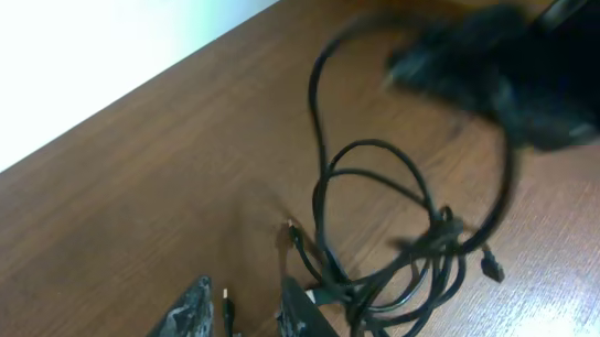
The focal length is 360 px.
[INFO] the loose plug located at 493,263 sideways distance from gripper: right 26.6 cm
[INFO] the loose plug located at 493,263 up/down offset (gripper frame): down 19.5 cm
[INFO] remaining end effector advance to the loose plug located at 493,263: 23.5 cm
